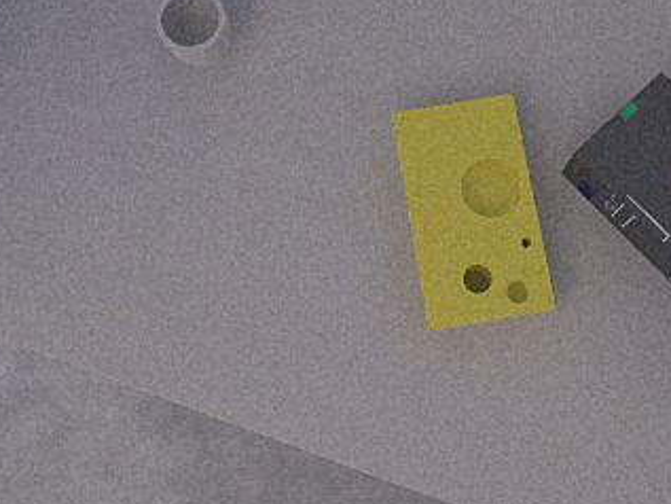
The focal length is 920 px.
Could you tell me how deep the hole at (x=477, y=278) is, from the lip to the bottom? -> 3.2 centimetres.
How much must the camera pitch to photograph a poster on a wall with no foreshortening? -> 79 deg.
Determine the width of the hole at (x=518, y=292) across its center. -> 1.8 centimetres.
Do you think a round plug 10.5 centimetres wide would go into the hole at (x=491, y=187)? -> No.
